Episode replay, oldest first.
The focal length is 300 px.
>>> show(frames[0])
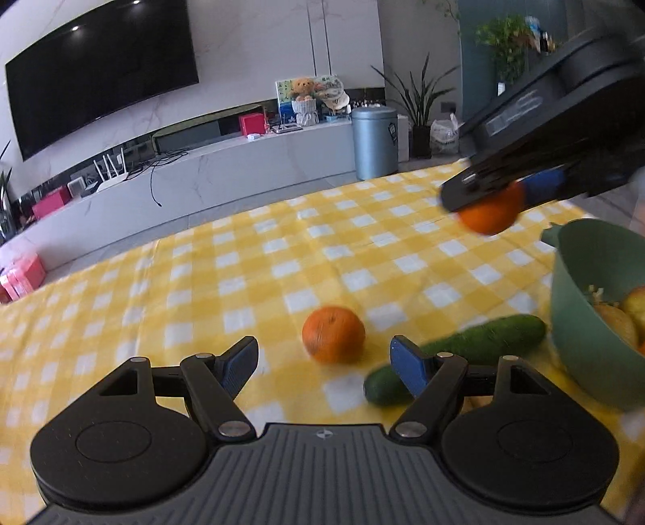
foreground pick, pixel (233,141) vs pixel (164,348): pixel (164,348)
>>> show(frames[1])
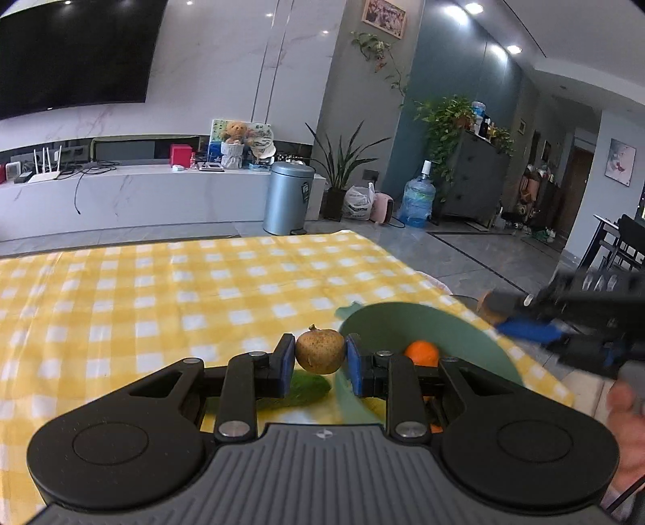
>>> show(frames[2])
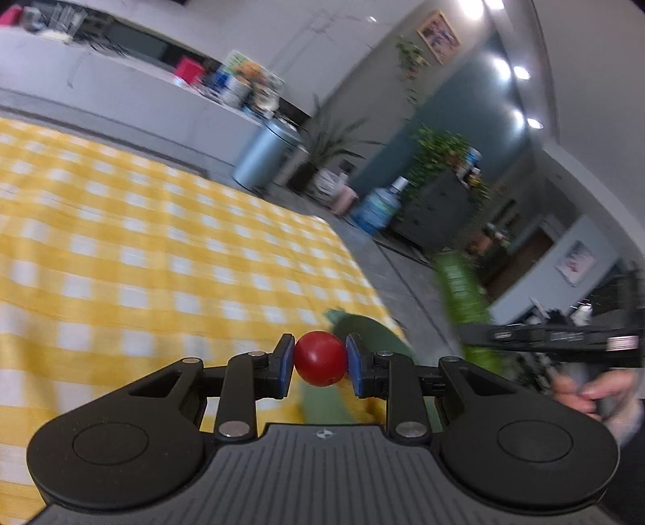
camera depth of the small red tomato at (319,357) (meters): 0.14
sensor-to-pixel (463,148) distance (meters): 2.51
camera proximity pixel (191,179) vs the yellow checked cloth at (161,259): yellow checked cloth at (161,259)
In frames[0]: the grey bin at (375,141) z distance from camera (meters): 1.42
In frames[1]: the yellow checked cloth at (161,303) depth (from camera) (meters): 0.36
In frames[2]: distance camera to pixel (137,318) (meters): 0.24
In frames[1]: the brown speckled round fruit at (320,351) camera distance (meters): 0.13
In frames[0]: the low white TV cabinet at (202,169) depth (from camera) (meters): 1.39
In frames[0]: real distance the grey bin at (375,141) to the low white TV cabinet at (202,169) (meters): 0.89
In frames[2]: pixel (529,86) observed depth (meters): 2.21
